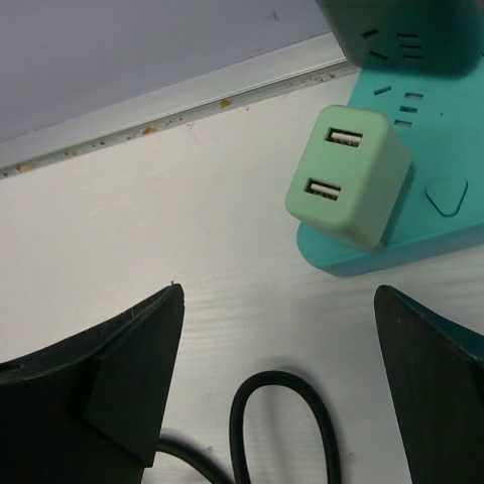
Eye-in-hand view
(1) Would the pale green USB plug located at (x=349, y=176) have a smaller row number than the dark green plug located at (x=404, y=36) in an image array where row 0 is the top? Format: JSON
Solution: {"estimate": "no"}
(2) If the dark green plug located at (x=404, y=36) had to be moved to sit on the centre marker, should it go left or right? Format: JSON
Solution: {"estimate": "left"}
